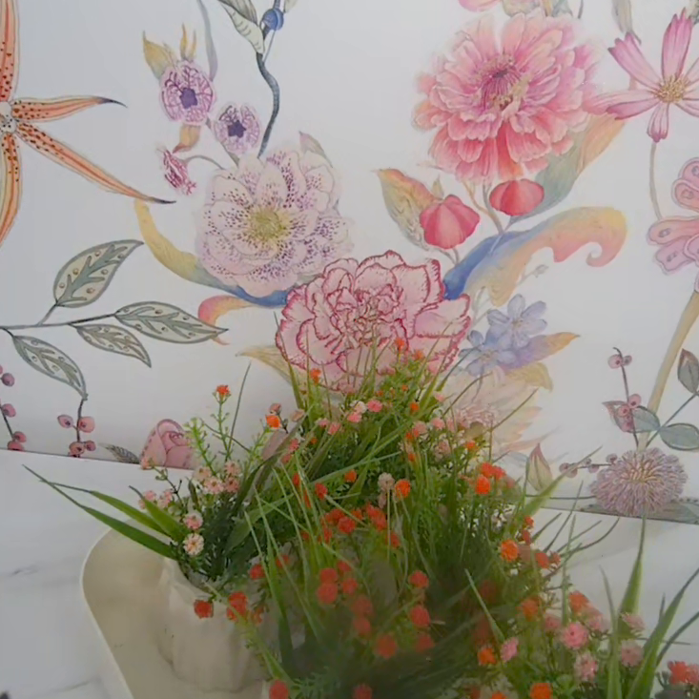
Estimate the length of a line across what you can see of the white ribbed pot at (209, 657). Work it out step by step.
Real size ≈ 8.6 cm
Opposite edges: (159, 584), (235, 690)
Size in the image = sqrt((235 - 159)^2 + (690 - 584)^2) = 130 px
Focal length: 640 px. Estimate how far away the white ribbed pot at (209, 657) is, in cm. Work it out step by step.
Depth = focal length * real size / size in the image = 640 * 8.6 / 130 = 42.3 cm
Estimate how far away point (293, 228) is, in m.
0.488
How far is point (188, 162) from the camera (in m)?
0.464
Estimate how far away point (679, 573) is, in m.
0.573
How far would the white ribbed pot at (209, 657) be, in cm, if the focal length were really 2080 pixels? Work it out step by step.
Depth = focal length * real size / size in the image = 2080 * 8.6 / 130 = 137.6 cm
